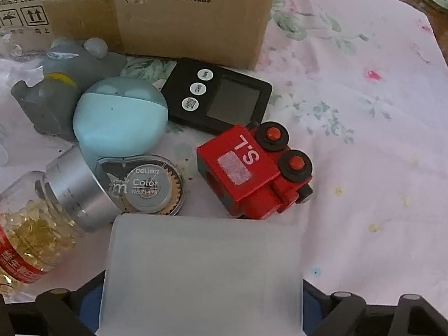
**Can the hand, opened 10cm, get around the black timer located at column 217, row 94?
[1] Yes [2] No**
1

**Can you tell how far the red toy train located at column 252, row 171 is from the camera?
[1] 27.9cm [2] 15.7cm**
2

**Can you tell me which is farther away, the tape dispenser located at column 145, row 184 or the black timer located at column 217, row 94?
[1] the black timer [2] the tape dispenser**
1

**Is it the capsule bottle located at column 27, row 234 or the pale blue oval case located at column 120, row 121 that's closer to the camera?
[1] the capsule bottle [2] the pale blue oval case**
1

